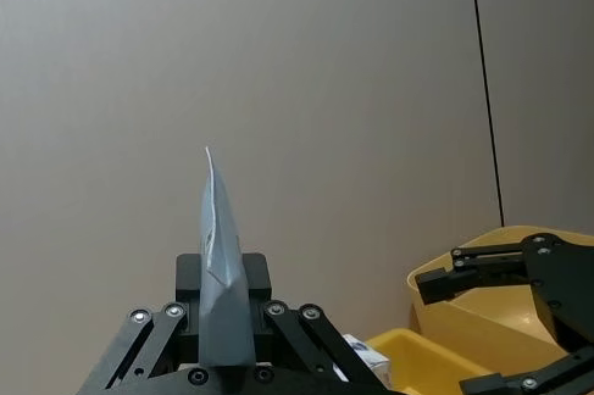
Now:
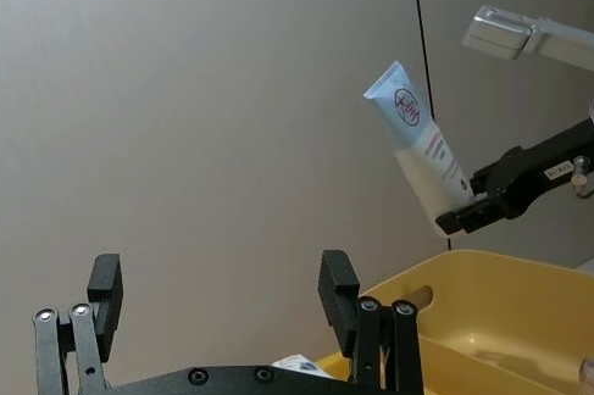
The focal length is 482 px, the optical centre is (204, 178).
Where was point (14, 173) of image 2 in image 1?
[55, 157]
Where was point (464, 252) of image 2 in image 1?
[514, 229]
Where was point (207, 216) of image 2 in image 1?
[250, 196]
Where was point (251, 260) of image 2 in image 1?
[296, 240]
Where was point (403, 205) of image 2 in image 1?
[450, 180]
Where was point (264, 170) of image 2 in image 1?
[306, 147]
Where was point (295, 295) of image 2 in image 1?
[341, 275]
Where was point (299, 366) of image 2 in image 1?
[349, 347]
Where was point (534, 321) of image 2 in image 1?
out of view
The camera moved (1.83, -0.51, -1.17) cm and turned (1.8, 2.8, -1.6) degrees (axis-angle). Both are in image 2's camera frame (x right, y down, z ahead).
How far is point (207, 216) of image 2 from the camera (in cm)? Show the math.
Match in image 1: (250, 196)
Lens distortion: small
Corrected for the turn = (250, 196) rotated by (-1.8, -2.8, 1.6) degrees = (226, 212)
Shift in x = 226 - 207 = 19 px
Pixels from centre = 226 - 204 = 22 px
Depth = (focal length · move right - pixels from centre · move ahead) / shift = (482 · 1.83 - 22 · (-1.17)) / 19 = (882.06 - (-25.74)) / 19 = 907.8 / 19 = 47.8 cm
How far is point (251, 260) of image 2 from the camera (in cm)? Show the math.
Match in image 1: (296, 240)
Lens distortion: small
Corrected for the turn = (296, 240) rotated by (-1.8, -2.8, 1.6) degrees = (270, 257)
Shift in x = 270 - 251 = 19 px
Pixels from centre = 270 - 204 = 66 px
Depth = (focal length · move right - pixels from centre · move ahead) / shift = (482 · 1.83 - 66 · (-1.17)) / 19 = (882.06 - (-77.22)) / 19 = 959.28 / 19 = 50.5 cm
